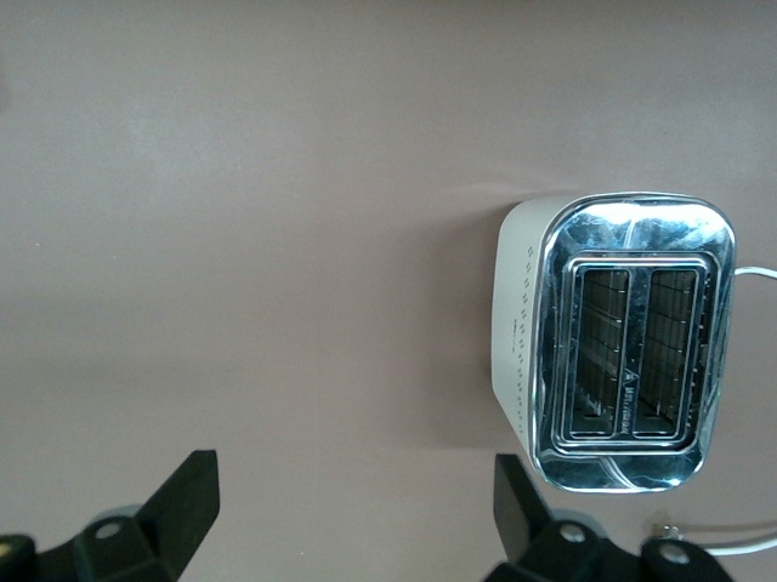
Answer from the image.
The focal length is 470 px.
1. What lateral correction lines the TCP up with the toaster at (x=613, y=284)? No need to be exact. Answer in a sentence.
It's 7in to the right.
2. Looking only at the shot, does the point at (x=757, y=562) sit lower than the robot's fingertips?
Yes.
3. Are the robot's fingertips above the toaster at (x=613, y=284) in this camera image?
No.
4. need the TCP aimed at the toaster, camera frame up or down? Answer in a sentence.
Go up.
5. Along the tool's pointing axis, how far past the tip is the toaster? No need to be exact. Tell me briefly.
8in forward.
